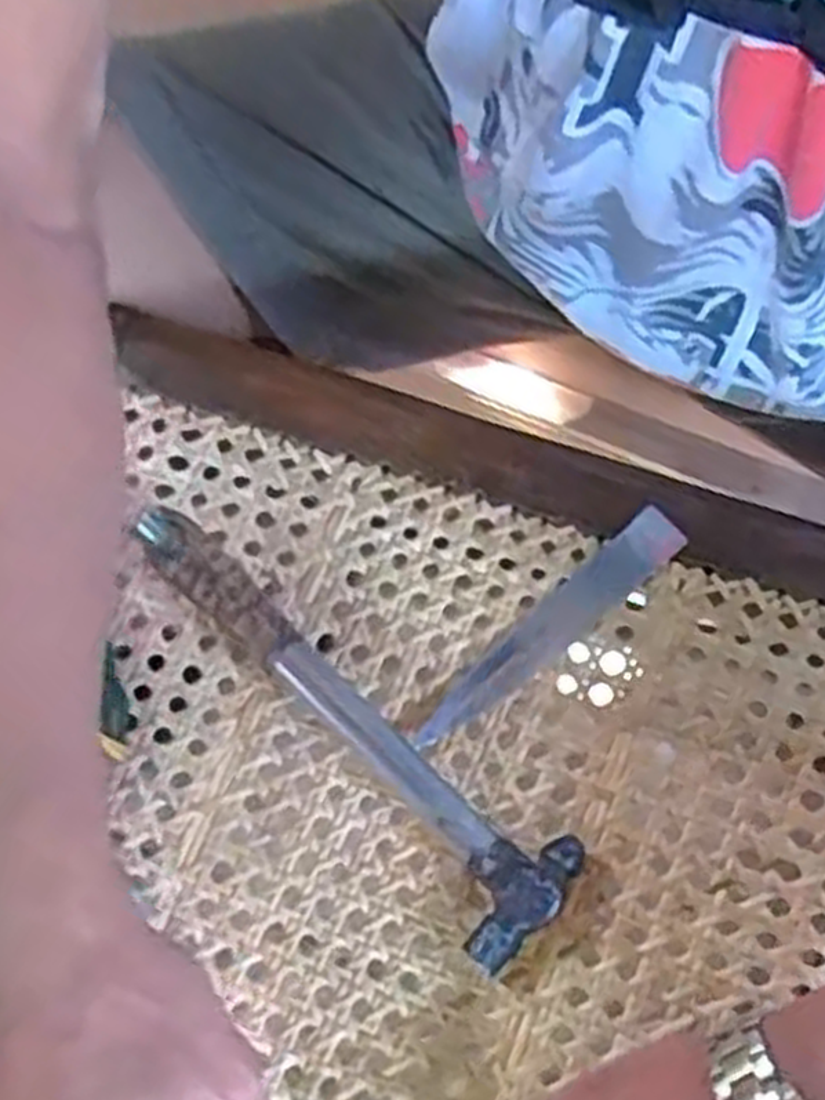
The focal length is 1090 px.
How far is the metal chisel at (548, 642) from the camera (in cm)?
45.7
